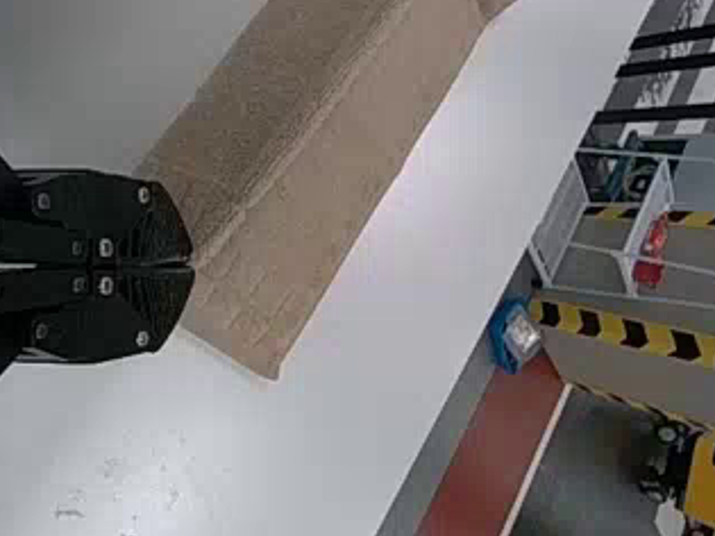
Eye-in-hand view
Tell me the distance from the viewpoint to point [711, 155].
Its depth is about 233.9 cm.

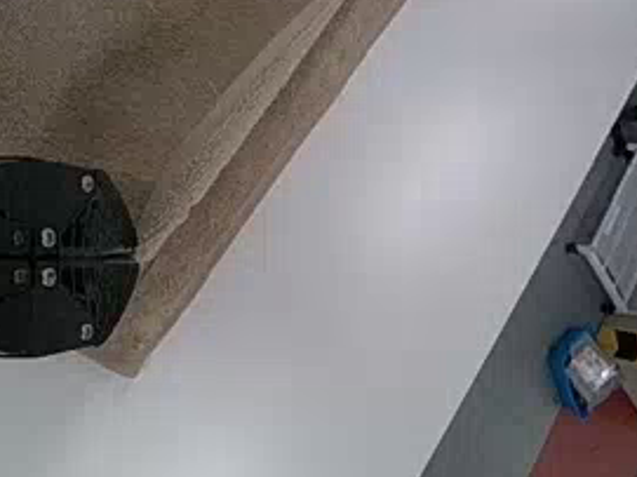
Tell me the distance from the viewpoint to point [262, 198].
Its depth is about 30.1 cm.

